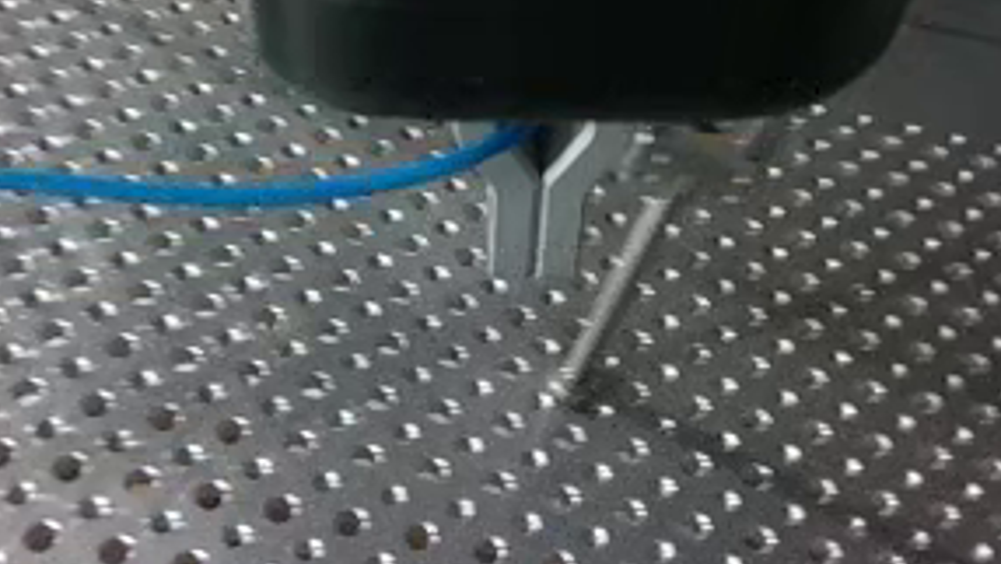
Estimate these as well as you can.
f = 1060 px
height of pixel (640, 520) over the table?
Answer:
Approx. 0 millimetres.
